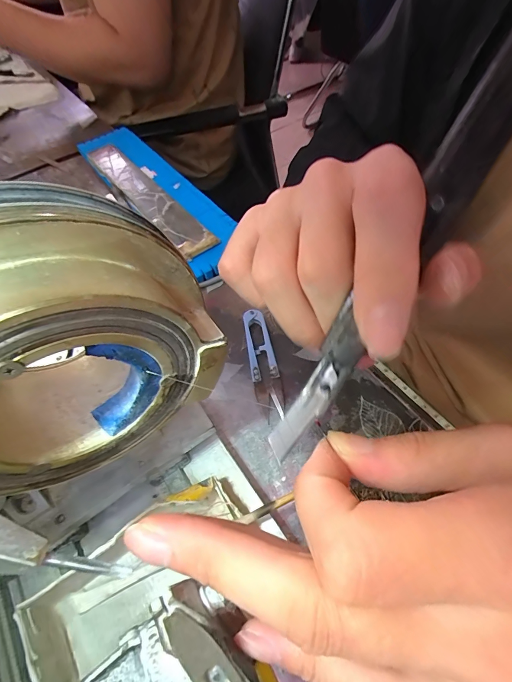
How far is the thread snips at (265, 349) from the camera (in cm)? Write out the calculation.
Edge pixels: (254, 309), (278, 419)
Physical size ≈ 9.6 cm
Size in pixels = √((278 - 254)² + (419 - 309)²) = 113 px
Focal length ≈ 350 px
Distance from the camera = focal length × physical size / size in pixels = 350 × 9.6 / 113 = 29.7 cm
